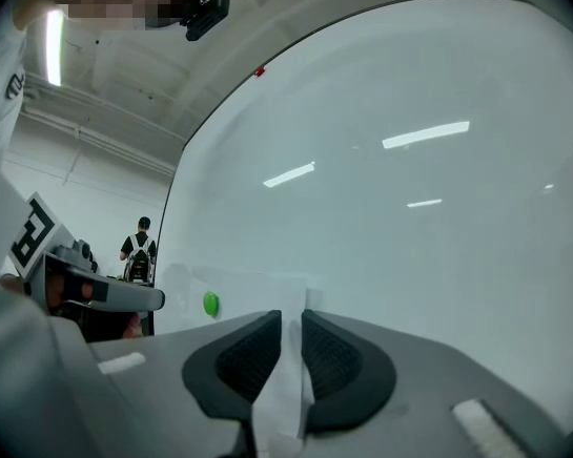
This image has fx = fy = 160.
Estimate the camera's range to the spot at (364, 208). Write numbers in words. Nine centimetres.
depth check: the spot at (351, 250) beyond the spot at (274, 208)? No.
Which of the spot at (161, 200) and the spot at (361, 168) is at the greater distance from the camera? The spot at (161, 200).
